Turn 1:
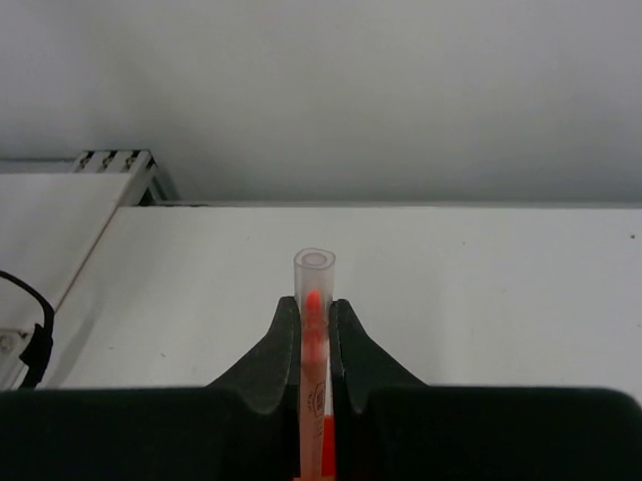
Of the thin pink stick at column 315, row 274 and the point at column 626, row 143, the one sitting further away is the point at column 626, row 143.
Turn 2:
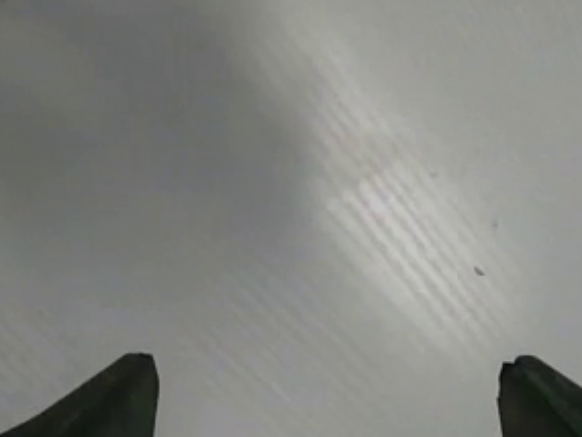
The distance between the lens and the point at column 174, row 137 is 0.279 metres.
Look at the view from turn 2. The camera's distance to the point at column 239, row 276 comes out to 0.290 metres.
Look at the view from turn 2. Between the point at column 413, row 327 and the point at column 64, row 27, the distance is 0.161 metres.
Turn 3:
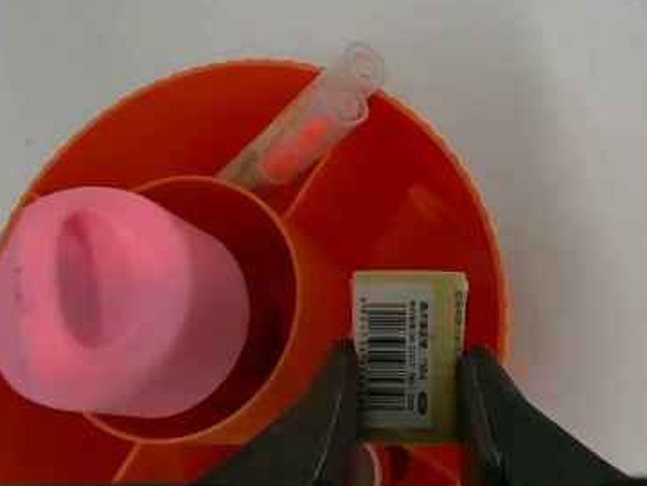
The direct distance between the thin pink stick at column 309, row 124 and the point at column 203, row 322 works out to 0.069 metres.
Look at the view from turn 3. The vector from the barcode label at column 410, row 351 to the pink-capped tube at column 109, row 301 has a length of 0.055 metres.
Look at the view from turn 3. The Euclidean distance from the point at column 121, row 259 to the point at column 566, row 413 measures 0.174 metres.
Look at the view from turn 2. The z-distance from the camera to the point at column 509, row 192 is 0.293 metres.
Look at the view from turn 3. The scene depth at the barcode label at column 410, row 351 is 0.136 metres.
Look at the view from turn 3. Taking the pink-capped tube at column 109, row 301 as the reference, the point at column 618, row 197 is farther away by 0.126 metres.
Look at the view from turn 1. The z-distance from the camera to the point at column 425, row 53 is 0.406 metres.
